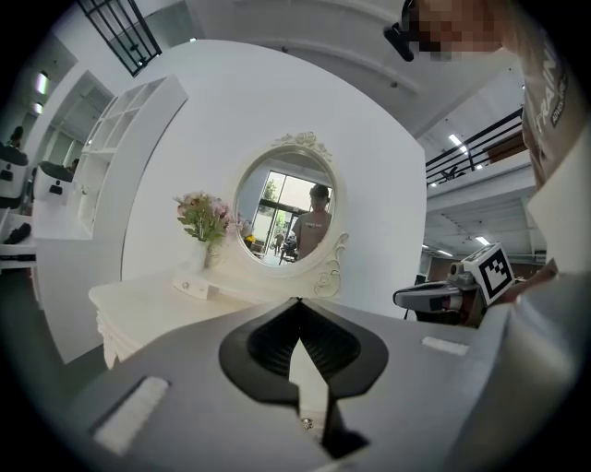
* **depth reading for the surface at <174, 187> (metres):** 0.600
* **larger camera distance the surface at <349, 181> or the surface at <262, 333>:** surface at <349, 181>
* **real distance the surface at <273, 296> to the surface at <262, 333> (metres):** 0.502
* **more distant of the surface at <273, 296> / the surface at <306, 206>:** surface at <306, 206>
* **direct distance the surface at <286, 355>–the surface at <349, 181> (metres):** 0.745
